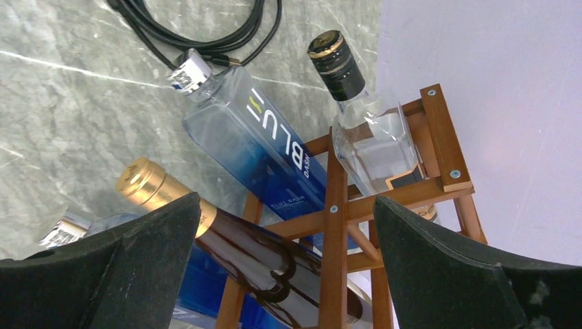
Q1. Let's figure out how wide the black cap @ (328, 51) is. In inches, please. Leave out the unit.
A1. 1.1

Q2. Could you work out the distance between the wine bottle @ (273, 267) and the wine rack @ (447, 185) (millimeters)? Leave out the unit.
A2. 156

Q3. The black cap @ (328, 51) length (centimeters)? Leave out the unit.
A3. 5.2

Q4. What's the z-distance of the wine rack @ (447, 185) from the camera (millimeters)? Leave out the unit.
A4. 231

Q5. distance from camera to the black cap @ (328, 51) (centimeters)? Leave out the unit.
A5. 20.8

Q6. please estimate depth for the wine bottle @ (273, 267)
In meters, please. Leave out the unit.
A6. 0.252

